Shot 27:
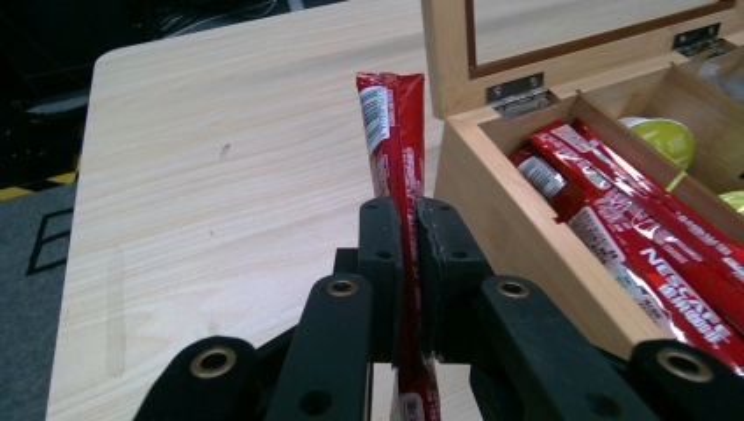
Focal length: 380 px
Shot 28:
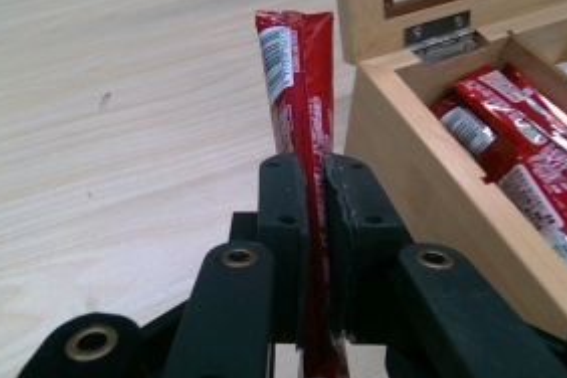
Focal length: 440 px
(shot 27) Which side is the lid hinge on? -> Right
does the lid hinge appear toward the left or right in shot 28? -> Right
